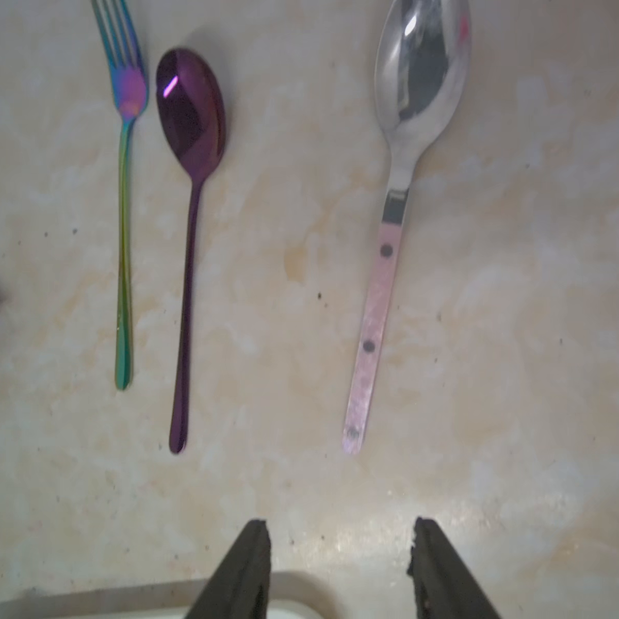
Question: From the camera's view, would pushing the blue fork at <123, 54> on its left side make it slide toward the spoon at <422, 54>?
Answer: yes

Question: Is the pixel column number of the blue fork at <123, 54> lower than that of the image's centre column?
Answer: yes

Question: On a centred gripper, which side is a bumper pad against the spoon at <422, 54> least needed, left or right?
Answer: left

